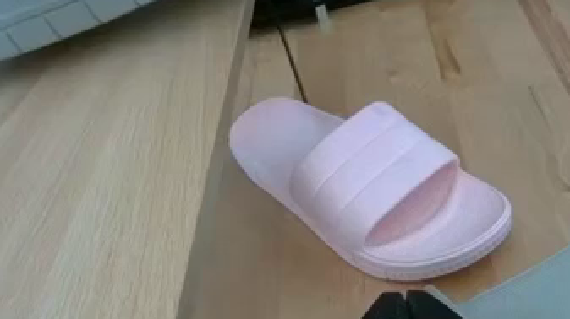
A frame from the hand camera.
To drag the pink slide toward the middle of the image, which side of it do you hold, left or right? Left
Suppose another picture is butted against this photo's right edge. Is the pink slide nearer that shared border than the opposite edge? Yes
